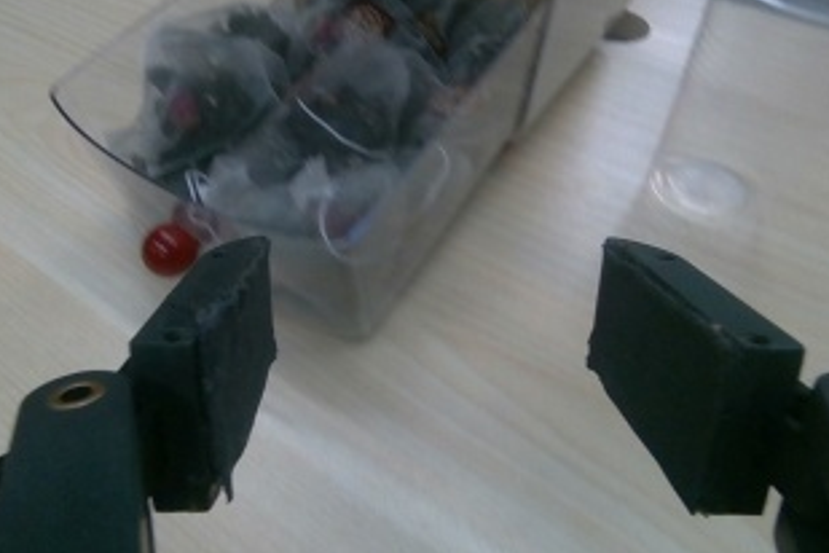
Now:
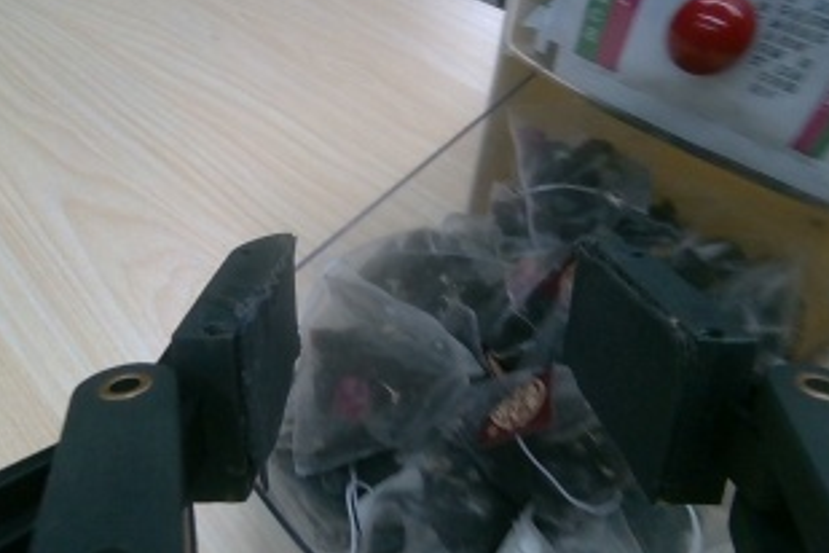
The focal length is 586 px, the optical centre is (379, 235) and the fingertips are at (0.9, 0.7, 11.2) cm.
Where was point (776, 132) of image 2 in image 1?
out of view
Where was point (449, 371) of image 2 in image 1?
[263, 98]
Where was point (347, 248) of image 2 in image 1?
[171, 19]
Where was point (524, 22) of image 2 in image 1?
out of view
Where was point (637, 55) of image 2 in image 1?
out of view
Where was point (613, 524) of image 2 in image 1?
[381, 162]
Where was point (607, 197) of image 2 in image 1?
out of view
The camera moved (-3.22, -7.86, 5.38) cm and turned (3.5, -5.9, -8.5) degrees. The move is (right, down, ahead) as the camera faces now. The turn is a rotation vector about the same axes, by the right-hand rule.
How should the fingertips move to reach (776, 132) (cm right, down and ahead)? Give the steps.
Same point in image 1: out of view, so can't triangulate
Estimated depth ≈ 13.1 cm
Right of the camera = (x - centre x) × depth / focal length = (776 - 379) × 13.1 / 586 = 8.9 cm
Down from the camera = (y - centre y) × depth / focal length = (132 - 235) × 13.1 / 586 = -2.3 cm
From the fingertips = (right, down, depth) - fingertips = (8.9, -2.3, 13.1) - (0.9, 0.7, 11.2) = (8.0, -3.0, 1.9) cm
Is that point where the fingertips would close? no
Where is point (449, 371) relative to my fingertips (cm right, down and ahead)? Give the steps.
Same point in image 1: (263, 98)
Lens distortion: small
Corrected for the turn = (263, 98) rotated by (-3.5, 5.9, 8.5) degrees = (344, 126)
Shift in y = 126 - 371 = -245 px
Pixels from centre = 126 - 235 = -109 px
Depth = (focal length × move down - pixels from centre × move ahead) / shift = (586 × (-7.86) - (-109) × 5.38) / (-245) = (-4605.96 - (-586.42)) / (-245) = -4019.54 / (-245) = 16.4 cm
Right of the camera = (x - centre x) × depth / focal length = (449 - 379) × 16.4 / 586 = 2.0 cm
Down from the camera = (y - centre y) × depth / focal length = (371 - 235) × 16.4 / 586 = 3.8 cm
From the fingertips = (right, down, depth) - fingertips = (2.0, 3.8, 16.4) - (0.9, 0.7, 11.2) = (1.1, 3.1, 5.2) cm
Is that point where the fingertips would close? no
